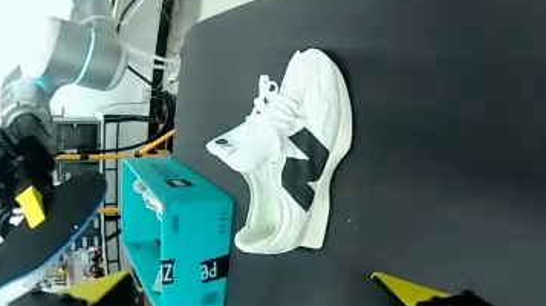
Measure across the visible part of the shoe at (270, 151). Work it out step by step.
Actual size ≈ 18.0 cm
Edge pixels: (210, 151), (347, 151)
Size in the image = 347 - 210 = 137 px
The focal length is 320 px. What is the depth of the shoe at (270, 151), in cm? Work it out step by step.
Distance from the camera = focal length * actual size / size in the image = 320 * 18.0 / 137 = 42.0 cm
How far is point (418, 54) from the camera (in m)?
0.319
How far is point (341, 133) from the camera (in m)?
0.409
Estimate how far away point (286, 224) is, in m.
0.413
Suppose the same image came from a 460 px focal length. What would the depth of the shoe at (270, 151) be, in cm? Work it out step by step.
Distance from the camera = focal length * actual size / size in the image = 460 * 18.0 / 137 = 60.4 cm
